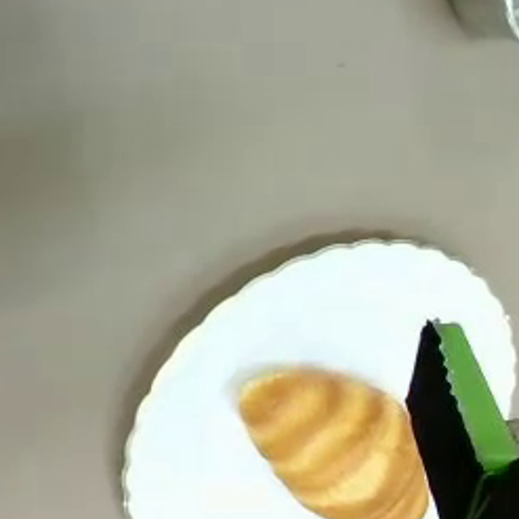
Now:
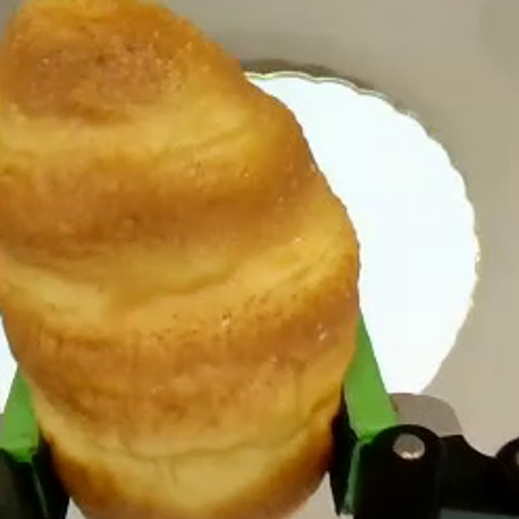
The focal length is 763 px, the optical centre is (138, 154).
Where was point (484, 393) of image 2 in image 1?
out of view
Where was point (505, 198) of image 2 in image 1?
[511, 248]
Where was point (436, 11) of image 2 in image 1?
[389, 149]
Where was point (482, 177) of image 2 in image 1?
[484, 245]
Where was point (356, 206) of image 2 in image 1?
[388, 323]
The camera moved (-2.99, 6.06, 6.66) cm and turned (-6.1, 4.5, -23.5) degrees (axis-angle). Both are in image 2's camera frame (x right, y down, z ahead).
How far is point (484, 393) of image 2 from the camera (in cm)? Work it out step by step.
Match in image 1: out of view, so can't triangulate
Estimated depth ≈ 39.1 cm
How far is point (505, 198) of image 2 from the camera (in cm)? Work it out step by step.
Match in image 1: (511, 248)
Lens distortion: too large to triangulate
Estimated depth ≈ 33.4 cm
